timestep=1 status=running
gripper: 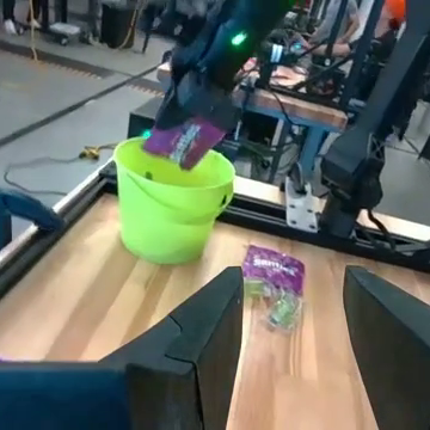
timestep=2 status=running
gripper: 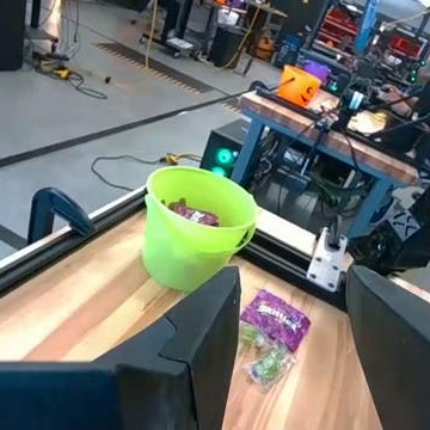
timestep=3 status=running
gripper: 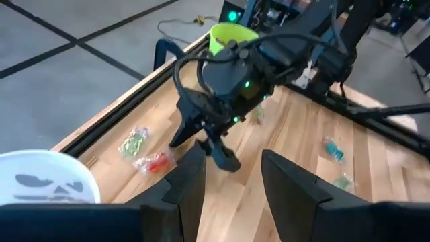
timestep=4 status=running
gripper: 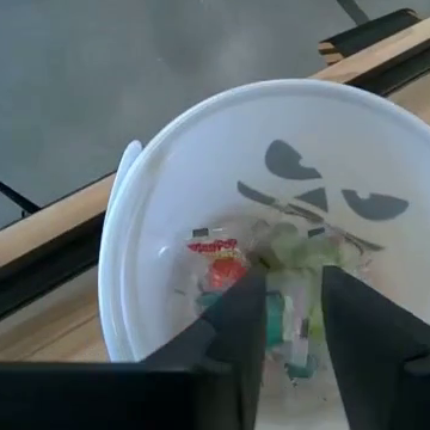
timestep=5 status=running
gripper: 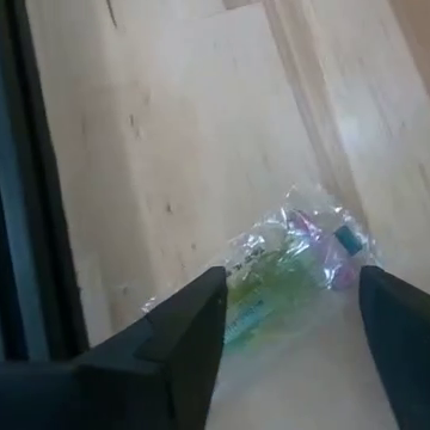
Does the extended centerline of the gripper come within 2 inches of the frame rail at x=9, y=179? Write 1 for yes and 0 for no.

0

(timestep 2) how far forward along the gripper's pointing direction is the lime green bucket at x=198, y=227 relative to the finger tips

12 inches.

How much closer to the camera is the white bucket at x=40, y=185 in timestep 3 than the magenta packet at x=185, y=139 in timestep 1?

7 inches.

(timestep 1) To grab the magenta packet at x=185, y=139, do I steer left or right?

Left.

